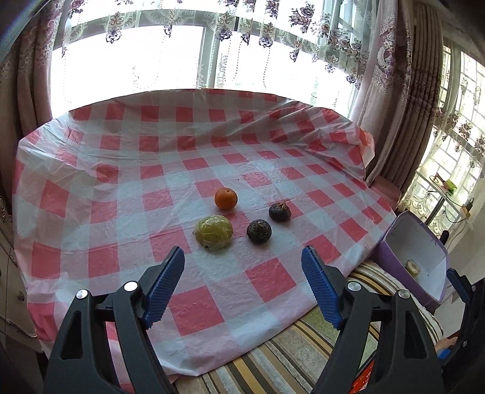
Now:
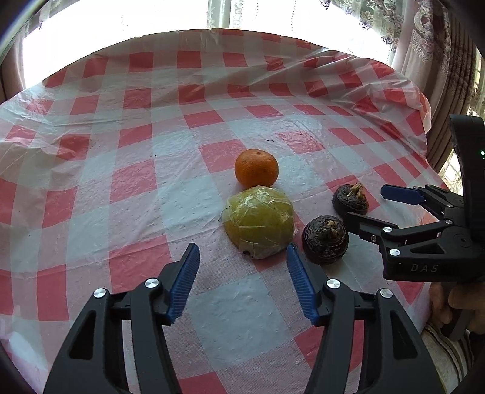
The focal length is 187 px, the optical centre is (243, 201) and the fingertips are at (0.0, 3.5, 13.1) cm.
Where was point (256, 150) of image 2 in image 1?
[226, 187]
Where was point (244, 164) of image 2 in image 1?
[217, 196]
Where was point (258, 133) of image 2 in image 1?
[230, 175]
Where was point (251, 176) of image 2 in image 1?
[220, 203]
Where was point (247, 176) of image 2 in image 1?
[218, 203]
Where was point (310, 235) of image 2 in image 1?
[250, 229]
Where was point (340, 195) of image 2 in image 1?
[271, 208]
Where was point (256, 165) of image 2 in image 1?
[223, 197]
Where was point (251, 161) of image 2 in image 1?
[221, 195]
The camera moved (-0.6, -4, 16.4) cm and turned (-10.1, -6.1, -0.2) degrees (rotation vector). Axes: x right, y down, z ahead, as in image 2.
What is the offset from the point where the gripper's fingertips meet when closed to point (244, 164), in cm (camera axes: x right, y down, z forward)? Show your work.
In image 1: (217, 196)
Lens distortion: small
With the camera's turn undone = (217, 196) rotated by (10.1, 6.1, 0.2) degrees = (237, 163)
Disparity in x = 237 - 244 = -7 px, too small to triangulate
Depth ≈ 16.1 cm
Right of the camera = (x - centre x) × depth / focal length = (244 - 243) × 16.1 / 187 = 0.1 cm
Down from the camera = (y - centre y) × depth / focal length = (164 - 201) × 16.1 / 187 = -3.2 cm
From the fingertips = (right, down, depth) - fingertips = (0.1, -3.2, 16.1) - (0.0, 3.5, 13.1) = (0.1, -6.7, 3.0) cm
Between the fingers? no
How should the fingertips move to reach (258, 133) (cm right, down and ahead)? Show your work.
In image 1: (230, 175)
Lens distortion: small
With the camera's turn undone = (230, 175) rotated by (10.1, 6.1, 0.2) degrees = (250, 140)
Disparity in x = 250 - 258 = -8 px, too small to triangulate
Depth ≈ 25.6 cm
Right of the camera ≈ 2.1 cm
Down from the camera ≈ -9.7 cm
From the fingertips = (right, down, depth) - fingertips = (2.1, -9.7, 25.6) - (0.0, 3.5, 13.1) = (2.1, -13.2, 12.5) cm
Between the fingers? no
